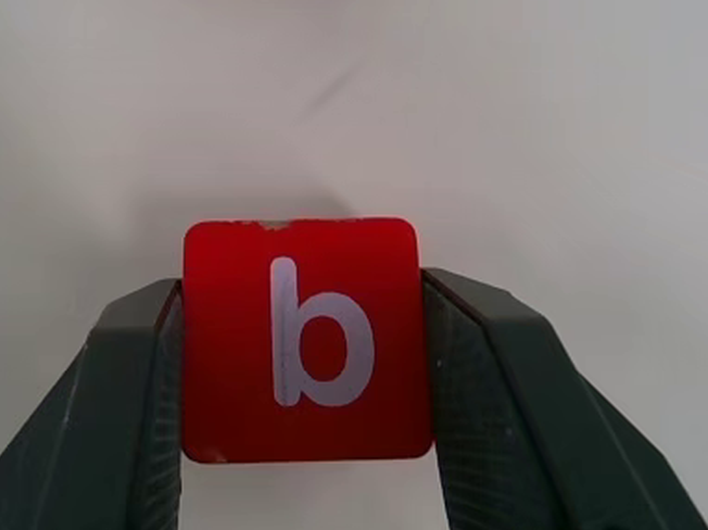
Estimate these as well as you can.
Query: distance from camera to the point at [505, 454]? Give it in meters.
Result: 0.071 meters.
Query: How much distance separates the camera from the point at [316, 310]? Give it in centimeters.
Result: 9.4 centimeters.
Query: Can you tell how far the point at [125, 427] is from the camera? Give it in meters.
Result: 0.065 meters.
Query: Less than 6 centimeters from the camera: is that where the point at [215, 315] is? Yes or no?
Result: No.
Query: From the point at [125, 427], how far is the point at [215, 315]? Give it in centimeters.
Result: 2.9 centimeters.
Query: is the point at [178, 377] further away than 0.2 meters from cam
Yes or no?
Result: No.
